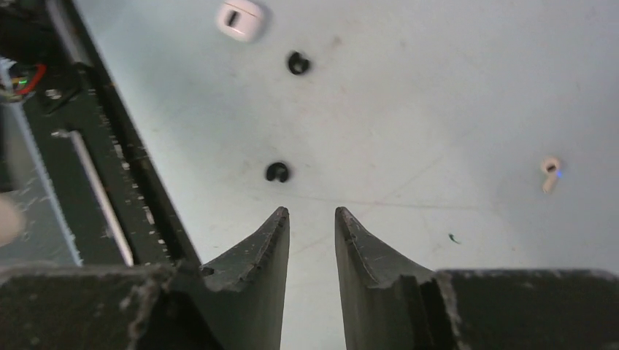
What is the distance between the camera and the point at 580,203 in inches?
10.82

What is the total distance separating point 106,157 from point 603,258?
55.0cm

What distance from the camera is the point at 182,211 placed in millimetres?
378

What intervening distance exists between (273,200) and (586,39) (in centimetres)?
33.7

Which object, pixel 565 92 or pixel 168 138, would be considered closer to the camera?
pixel 565 92

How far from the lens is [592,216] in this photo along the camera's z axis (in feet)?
0.892

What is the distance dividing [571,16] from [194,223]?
1.445 feet

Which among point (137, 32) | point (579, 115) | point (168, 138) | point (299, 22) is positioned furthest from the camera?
point (137, 32)

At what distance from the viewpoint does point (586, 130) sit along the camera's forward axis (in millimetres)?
278

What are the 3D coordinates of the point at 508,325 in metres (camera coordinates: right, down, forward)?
(0.019, 0.015, 0.031)

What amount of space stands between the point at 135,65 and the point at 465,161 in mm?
420

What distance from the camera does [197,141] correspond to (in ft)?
1.246

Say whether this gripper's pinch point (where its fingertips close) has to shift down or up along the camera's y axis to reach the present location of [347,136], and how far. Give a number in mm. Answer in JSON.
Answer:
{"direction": "up", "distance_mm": 59}

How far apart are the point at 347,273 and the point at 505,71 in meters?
0.299

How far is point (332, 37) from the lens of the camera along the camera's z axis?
13.65 inches

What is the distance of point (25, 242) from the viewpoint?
432mm

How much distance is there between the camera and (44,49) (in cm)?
43.1

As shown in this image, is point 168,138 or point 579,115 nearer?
point 579,115

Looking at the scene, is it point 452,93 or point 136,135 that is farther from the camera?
point 136,135

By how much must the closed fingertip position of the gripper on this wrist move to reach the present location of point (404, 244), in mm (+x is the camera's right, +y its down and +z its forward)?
(92, 50, 160)

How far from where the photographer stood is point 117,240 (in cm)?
39.3

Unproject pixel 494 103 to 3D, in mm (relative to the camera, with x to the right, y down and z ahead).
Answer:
(175, -69, 299)

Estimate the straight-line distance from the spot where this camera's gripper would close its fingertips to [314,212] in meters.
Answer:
0.188

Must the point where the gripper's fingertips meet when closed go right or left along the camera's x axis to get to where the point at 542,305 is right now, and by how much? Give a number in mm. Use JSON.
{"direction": "right", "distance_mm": 25}

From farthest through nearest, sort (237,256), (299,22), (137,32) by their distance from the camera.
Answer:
(137,32), (299,22), (237,256)

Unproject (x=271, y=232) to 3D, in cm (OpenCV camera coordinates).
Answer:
(-1.4, 2.0, 10.8)

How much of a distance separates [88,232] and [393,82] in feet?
1.379
